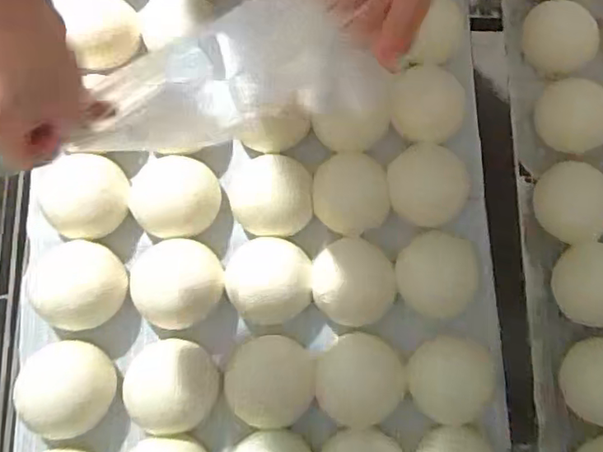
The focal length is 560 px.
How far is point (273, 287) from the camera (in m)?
0.576
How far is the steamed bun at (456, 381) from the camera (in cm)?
58.8
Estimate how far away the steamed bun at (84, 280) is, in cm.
58.2
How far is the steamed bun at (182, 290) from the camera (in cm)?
58.3
